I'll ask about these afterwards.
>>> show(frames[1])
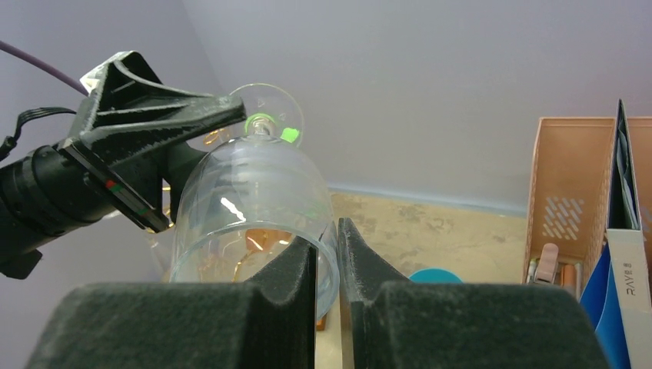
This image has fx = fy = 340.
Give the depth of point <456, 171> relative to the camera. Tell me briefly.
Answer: Maybe 72.7 cm.
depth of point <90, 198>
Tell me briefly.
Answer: Somewhere near 21.0 cm.
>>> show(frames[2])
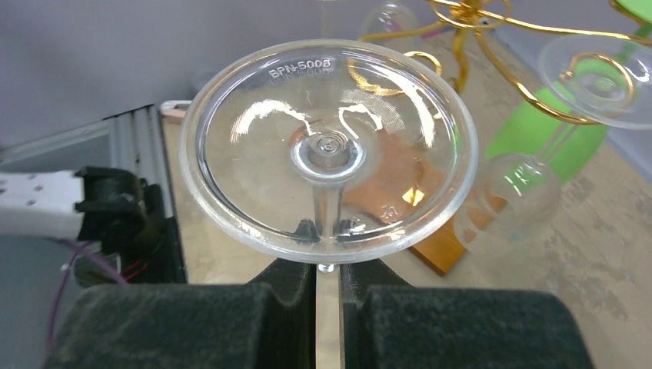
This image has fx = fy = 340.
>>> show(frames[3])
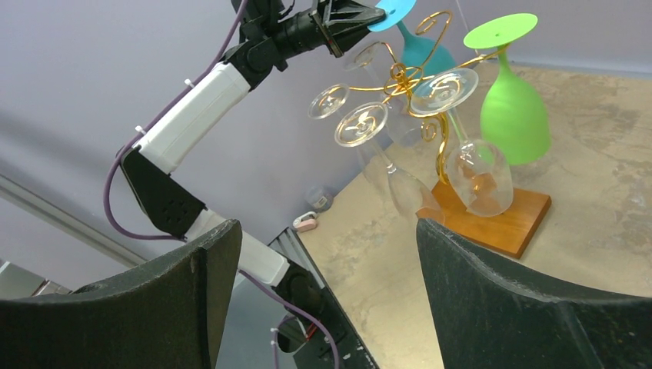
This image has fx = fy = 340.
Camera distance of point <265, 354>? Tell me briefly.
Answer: Around 69.7 cm.
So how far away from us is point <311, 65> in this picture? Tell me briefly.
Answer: Around 78.6 cm.
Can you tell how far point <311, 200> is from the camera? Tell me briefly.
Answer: About 90.0 cm.
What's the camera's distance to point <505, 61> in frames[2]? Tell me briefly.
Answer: Estimated at 67.1 cm.
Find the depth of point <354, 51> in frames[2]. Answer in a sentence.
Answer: The camera is 9.4 cm from point <354, 51> in frames[2].
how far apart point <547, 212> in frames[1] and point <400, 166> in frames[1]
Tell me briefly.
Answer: Roughly 33.9 cm in a straight line.
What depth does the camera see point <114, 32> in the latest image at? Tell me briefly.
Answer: Somewhere near 61.3 cm.
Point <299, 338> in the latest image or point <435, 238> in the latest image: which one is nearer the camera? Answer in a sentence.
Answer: Point <435, 238> in the latest image sits closer.
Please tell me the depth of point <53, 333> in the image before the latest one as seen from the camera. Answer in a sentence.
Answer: The camera is 43.8 cm from point <53, 333> in the image before the latest one.
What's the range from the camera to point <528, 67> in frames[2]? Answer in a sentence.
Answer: Its depth is about 66.0 cm.
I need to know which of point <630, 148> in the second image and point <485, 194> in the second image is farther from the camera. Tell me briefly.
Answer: Point <630, 148> in the second image, by depth.
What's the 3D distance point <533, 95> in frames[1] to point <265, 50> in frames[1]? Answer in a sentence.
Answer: My estimate is 58.1 cm.
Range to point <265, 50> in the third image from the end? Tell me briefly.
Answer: Approximately 79.6 cm.
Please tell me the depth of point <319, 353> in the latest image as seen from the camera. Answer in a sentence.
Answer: Its depth is about 61.7 cm.
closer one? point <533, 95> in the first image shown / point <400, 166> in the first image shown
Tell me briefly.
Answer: Point <533, 95> in the first image shown, it seems.
